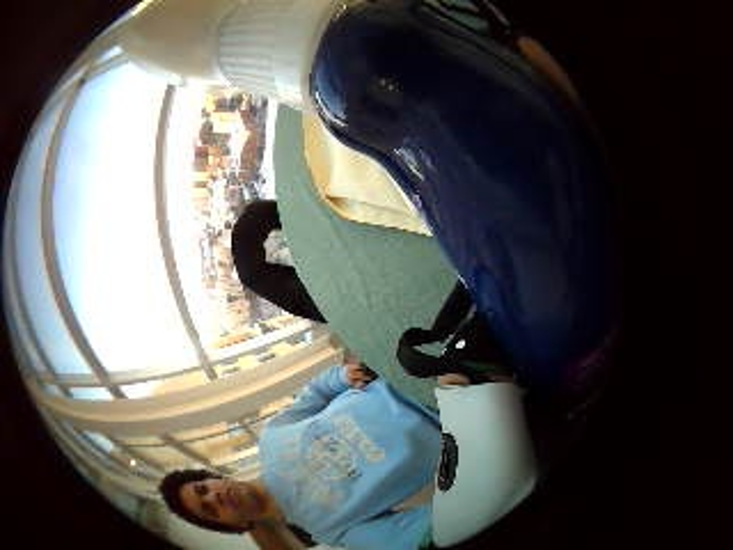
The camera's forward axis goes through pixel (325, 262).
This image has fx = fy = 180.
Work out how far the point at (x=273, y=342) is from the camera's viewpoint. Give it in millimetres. ~1768 millimetres
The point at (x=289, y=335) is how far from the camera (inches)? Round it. ~73 inches
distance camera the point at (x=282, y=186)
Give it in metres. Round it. ~0.47 metres
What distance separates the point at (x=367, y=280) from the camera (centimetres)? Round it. ~29 centimetres
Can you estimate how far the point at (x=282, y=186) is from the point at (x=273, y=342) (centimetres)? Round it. ~174 centimetres
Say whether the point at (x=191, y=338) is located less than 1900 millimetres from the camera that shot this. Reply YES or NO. YES
